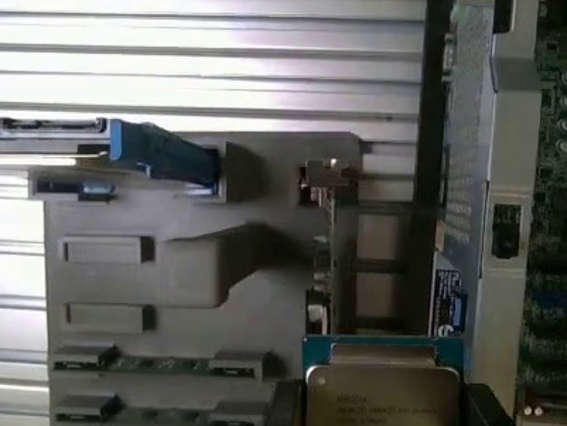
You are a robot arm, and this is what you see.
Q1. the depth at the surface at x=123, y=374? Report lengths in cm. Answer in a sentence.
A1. Relative to the camera, the surface at x=123, y=374 sits at a depth of 37.1 cm.

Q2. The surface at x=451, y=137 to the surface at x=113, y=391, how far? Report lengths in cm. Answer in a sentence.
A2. Going straight from the surface at x=451, y=137 to the surface at x=113, y=391 covers 28.4 cm.

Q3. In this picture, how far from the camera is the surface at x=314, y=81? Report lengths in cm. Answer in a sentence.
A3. The camera sees the surface at x=314, y=81 at a depth of 37.6 cm.

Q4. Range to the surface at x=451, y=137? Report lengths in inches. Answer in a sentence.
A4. From the viewpoint of this photo, the surface at x=451, y=137 is 11.7 in away.

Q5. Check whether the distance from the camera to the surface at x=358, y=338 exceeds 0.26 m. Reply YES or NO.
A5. NO.

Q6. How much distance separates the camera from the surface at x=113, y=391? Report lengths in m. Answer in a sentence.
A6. The camera sees the surface at x=113, y=391 at a depth of 0.394 m.

